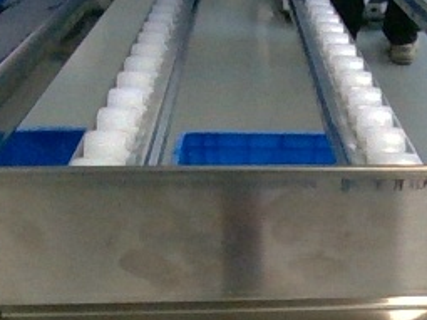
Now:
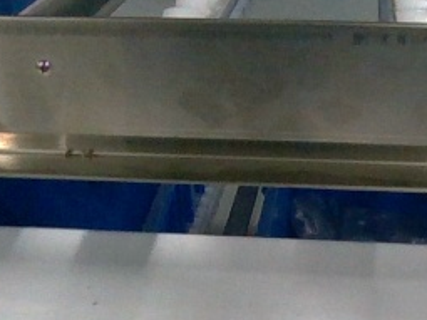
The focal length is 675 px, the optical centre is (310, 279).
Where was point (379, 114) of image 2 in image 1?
[369, 266]
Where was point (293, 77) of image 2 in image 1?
[266, 230]
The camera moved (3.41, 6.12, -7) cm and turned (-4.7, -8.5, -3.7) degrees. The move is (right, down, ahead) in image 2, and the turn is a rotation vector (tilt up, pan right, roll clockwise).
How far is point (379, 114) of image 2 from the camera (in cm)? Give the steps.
Match in image 1: (369, 266)
Lens distortion: small
Corrected for the turn = (369, 266) rotated by (4.7, 8.5, 3.7) degrees = (475, 217)
Parallax in y = 217 − 114 = 103 px
Pixels from centre = 217 − 279 = -62 px
Depth = (focal length × move down − pixels from centre × move ahead) ÷ parallax = (675 × 6.12 − (-62) × (-7)) ÷ 103 = (4131 − 434) ÷ 103 = 3697 ÷ 103 = 35.9 cm
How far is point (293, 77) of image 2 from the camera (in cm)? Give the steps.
Match in image 1: (266, 230)
Lens distortion: small
Corrected for the turn = (266, 230) rotated by (4.7, 8.5, 3.7) degrees = (371, 174)
Parallax in y = 174 − 77 = 97 px
Pixels from centre = 174 − 279 = -105 px
Depth = (focal length × move down − pixels from centre × move ahead) ÷ parallax = (675 × 6.12 − (-105) × (-7)) ÷ 97 = (4131 − 735) ÷ 97 = 3396 ÷ 97 = 35.0 cm
